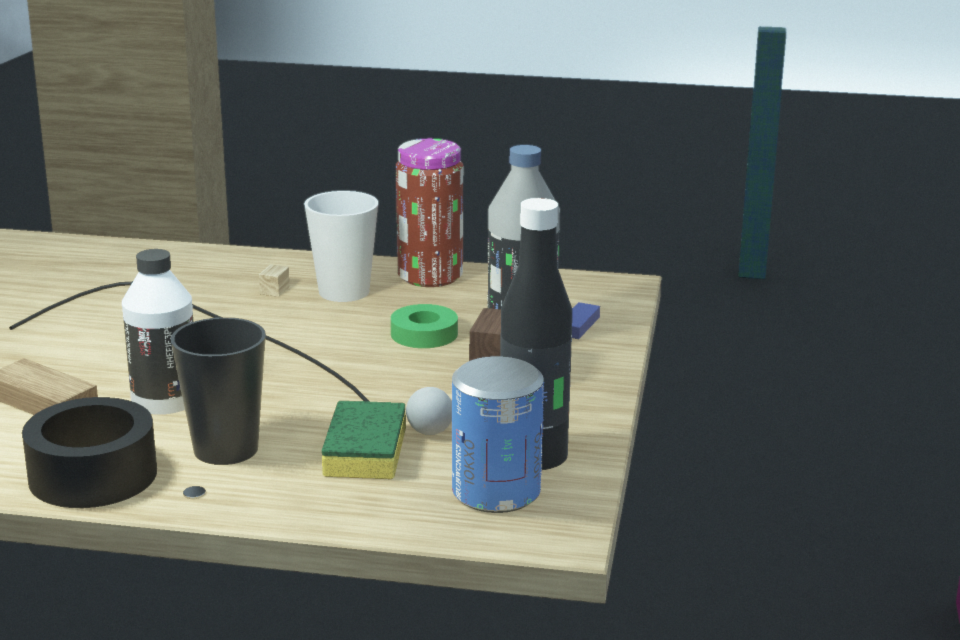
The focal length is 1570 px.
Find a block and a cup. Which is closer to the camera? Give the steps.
Block: pixel (583, 318), depth ≈ 160.5 cm
Cup: pixel (221, 386), depth ≈ 130.9 cm
Compare the depths: 130.9 < 160.5
Closer: cup
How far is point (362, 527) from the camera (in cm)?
125.8
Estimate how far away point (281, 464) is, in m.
1.351
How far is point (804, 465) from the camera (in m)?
3.208
